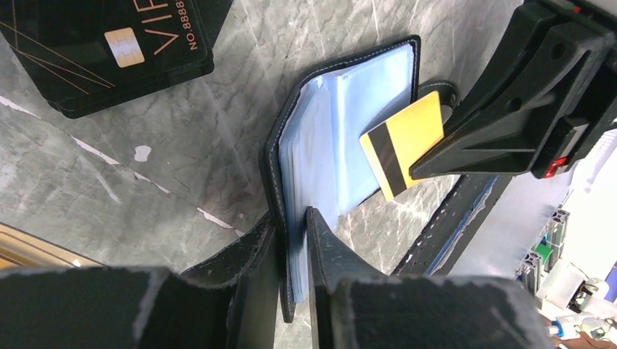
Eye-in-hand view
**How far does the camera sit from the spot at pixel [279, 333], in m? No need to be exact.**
Around 0.23 metres.

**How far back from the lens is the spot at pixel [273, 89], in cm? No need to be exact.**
Roughly 15 centimetres from the viewpoint.

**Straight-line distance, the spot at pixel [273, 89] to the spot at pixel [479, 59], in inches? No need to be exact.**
I get 8 inches.

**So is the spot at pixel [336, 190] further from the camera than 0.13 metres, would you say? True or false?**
True.

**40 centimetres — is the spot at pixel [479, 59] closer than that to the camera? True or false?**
True.

